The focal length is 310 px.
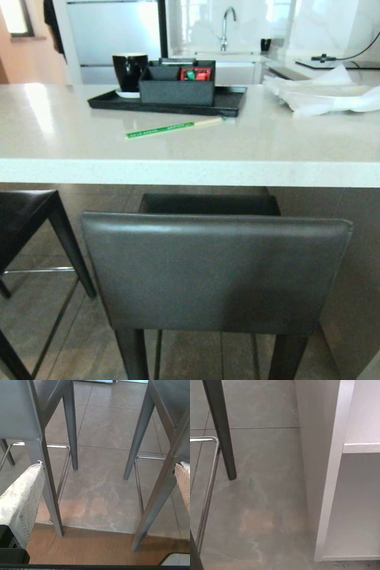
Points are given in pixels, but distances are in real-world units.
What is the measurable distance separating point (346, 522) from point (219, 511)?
1.218 ft

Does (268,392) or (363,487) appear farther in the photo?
(268,392)

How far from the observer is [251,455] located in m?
1.05

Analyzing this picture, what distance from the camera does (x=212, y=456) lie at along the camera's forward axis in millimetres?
1041

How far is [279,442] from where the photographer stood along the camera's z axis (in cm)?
109.1

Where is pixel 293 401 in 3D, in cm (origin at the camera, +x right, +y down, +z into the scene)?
(3.4, -30.3, 124.9)

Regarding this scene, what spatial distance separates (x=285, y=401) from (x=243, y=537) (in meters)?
0.63

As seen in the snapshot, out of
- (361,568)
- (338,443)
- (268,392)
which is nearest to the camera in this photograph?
(338,443)

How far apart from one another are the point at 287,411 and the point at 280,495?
0.41 metres

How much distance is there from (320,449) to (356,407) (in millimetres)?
97

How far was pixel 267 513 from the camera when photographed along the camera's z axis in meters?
0.89

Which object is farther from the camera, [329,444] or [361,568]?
[361,568]

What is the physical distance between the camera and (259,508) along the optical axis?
0.91 m

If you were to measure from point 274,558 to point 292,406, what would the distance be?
0.65 metres

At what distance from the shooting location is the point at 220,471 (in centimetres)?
100.2

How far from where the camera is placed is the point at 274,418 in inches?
46.30

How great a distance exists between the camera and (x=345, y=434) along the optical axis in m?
0.44

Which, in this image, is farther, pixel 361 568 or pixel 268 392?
pixel 268 392

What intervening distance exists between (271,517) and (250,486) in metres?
0.13

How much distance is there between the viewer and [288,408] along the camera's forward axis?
3.988ft

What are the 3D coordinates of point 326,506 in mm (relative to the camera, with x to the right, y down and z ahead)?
(71, 53, 537)

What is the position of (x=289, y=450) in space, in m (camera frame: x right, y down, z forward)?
(0.015, -0.084, 1.061)

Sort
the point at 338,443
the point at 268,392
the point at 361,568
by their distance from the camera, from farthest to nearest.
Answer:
1. the point at 268,392
2. the point at 361,568
3. the point at 338,443
